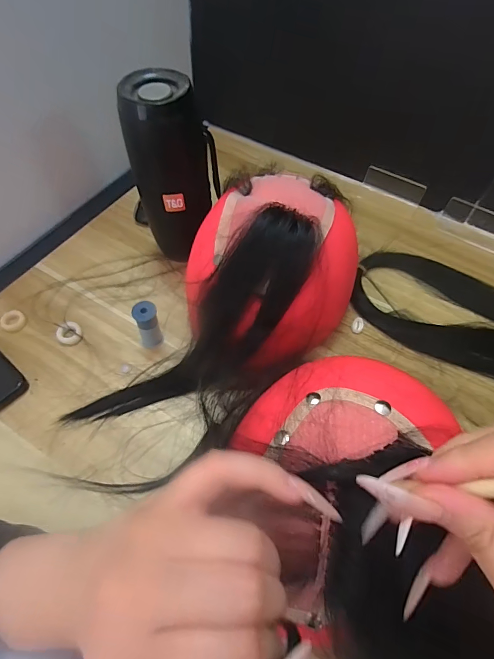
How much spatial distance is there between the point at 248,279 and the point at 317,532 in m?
0.182

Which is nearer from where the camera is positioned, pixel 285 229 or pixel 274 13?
pixel 285 229

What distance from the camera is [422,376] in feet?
1.204

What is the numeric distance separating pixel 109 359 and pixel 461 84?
612 mm

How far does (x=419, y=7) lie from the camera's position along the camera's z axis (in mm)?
531

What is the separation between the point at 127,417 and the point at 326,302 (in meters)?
0.202

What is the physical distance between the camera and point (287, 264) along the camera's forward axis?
297 mm

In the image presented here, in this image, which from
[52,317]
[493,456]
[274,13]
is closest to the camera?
[493,456]

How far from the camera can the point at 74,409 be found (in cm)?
33.6

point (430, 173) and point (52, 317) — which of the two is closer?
point (52, 317)

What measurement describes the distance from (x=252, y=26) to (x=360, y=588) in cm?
67.4

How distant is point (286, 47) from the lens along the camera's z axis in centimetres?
56.8

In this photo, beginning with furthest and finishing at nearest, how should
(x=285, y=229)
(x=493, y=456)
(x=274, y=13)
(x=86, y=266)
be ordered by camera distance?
(x=274, y=13)
(x=86, y=266)
(x=285, y=229)
(x=493, y=456)

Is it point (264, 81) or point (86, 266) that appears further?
point (264, 81)

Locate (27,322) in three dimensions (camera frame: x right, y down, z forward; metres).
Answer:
(-0.222, -0.007, 0.380)

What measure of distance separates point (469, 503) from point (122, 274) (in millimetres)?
387

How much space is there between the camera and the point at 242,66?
1.862 ft

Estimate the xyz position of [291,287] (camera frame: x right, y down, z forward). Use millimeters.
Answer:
(36, -34, 301)

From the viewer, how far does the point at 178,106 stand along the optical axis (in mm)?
306

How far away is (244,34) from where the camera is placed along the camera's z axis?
54.7cm

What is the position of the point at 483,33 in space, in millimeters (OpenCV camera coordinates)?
(323, -404, 512)

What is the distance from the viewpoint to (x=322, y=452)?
205 millimetres

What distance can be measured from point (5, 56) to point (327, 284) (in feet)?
1.151
